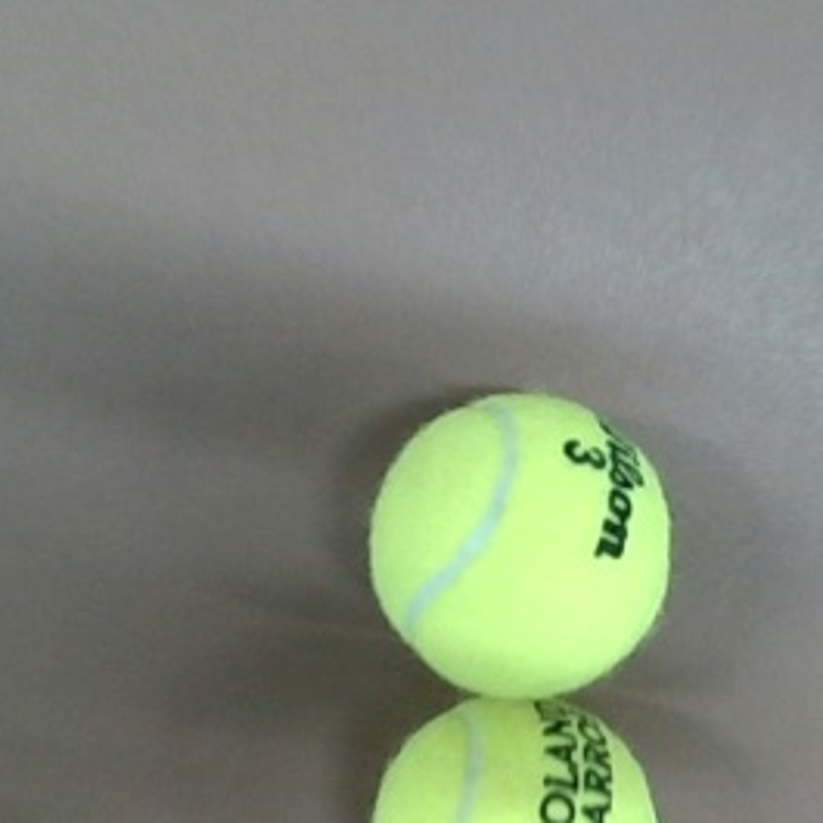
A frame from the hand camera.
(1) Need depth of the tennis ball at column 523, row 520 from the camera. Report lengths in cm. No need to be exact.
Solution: 24 cm or so.
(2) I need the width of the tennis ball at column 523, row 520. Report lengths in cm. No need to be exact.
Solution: I'd estimate 6 cm.
